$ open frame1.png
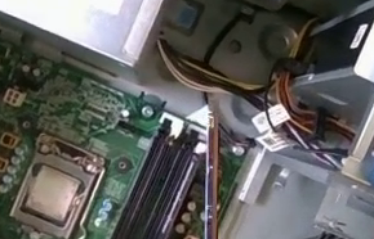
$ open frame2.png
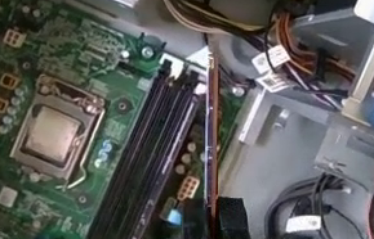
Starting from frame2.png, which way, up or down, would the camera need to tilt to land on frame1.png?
Up.
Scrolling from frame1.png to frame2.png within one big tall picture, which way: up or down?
Down.
